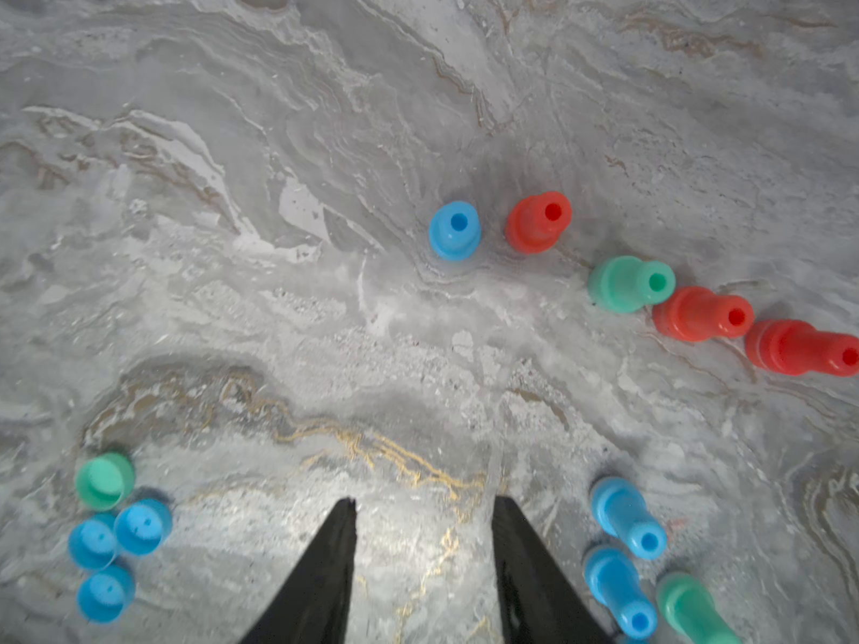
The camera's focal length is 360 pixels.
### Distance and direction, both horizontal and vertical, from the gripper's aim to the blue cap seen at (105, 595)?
Left 176 mm, down 128 mm.

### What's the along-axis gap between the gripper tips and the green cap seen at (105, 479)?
72 mm.

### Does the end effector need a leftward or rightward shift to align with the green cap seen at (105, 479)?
Left.

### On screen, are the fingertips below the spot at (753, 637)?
No.

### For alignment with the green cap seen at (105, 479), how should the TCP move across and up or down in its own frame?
Left 174 mm, down 72 mm.

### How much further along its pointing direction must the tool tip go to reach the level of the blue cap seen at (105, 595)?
48 mm.

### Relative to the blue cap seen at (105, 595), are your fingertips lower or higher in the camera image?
Higher.

